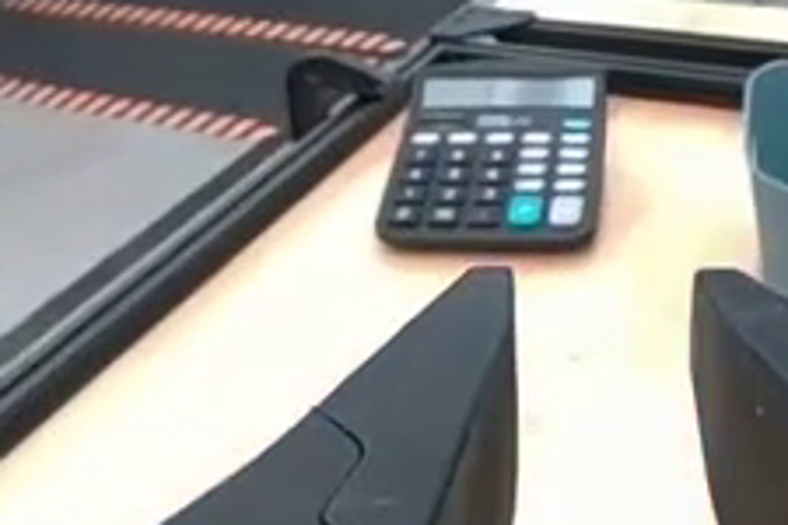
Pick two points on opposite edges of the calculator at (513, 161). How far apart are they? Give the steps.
Real size ~ 11.5 cm
Endpoints: (397, 161), (600, 161)
Apparent size = 600 - 397 = 203 px
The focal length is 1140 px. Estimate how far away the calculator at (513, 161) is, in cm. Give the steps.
Distance from the camera = focal length * real size / apparent size = 1140 * 11.5 / 203 = 64.6 cm
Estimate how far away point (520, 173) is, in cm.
62.6
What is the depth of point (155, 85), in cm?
304.8
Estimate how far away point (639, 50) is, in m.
0.794
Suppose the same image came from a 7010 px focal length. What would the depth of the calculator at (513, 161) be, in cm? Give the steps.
Distance from the camera = focal length * real size / apparent size = 7010 * 11.5 / 203 = 397.1 cm
